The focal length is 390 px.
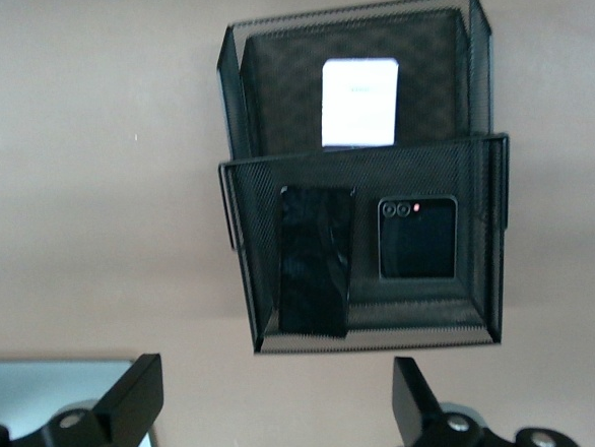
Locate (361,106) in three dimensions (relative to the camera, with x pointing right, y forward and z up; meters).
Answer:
(0.065, 0.391, 0.118)

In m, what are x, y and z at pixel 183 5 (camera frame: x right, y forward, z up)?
(-0.137, 0.471, 0.261)

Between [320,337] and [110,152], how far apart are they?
37.0 centimetres

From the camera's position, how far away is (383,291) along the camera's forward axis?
0.494 m

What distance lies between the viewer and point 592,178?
1.516 feet

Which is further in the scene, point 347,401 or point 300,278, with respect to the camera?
point 347,401

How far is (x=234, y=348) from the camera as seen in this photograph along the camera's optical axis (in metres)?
0.588

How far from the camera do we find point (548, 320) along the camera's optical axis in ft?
1.692

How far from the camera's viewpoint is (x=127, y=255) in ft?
1.869

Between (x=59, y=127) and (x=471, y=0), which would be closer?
(x=471, y=0)

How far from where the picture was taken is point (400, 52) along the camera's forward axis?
452mm

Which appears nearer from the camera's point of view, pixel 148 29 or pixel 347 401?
pixel 148 29

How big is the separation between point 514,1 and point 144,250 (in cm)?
55.7

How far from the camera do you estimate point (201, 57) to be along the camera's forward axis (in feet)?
1.588

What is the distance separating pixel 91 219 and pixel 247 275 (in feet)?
0.967

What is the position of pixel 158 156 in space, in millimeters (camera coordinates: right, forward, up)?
(-184, 525, 88)

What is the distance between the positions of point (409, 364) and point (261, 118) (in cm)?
40.9

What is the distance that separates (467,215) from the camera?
43.6cm

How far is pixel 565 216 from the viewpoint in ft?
1.568

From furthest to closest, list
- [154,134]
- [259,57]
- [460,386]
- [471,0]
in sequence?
[460,386]
[154,134]
[259,57]
[471,0]

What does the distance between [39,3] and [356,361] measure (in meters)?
0.629

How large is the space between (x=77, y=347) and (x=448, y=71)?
66.5 cm

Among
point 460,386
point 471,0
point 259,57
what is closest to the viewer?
point 471,0
